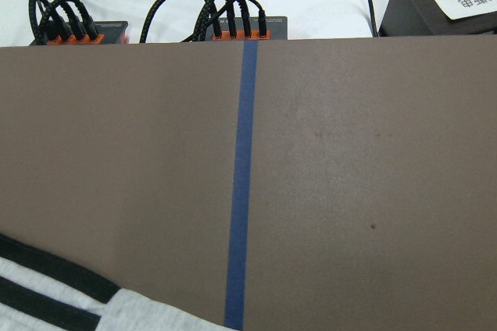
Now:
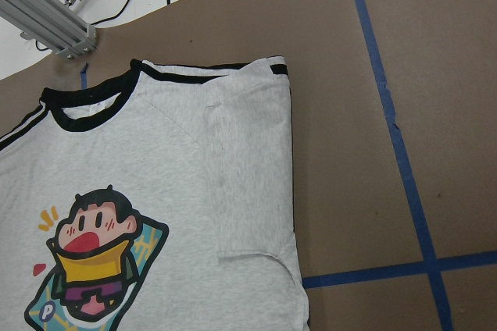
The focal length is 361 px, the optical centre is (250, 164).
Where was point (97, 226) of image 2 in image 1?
out of view
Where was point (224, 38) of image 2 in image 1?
[0, 156]
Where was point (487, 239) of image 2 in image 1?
out of view
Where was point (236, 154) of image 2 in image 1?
out of view
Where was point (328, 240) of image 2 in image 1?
out of view
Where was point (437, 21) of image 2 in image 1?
[357, 285]
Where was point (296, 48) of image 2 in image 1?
[110, 235]
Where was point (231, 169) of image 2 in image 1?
out of view
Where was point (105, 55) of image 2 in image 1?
out of view
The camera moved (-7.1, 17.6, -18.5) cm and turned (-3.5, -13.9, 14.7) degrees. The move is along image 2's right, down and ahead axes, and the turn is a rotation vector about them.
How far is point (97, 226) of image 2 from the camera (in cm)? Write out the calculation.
In image 1: out of view, so can't triangulate
Depth ≈ 45.0 cm
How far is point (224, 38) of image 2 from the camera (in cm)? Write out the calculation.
In image 1: (0, 156)
Lens distortion: small
With the camera's turn undone = (0, 156) rotated by (3.5, 13.9, -14.7) degrees = (115, 182)
Disparity in y = 182 − 38 = 144 px
Pixels from centre = 182 − 164 = 18 px
Depth = (focal length × move down − pixels from centre × move ahead) / disparity = (361 × 17.6 − 18 × (-18.5)) / 144 = (6353.6 − (-333)) / 144 = 6686.6 / 144 = 46.4 cm
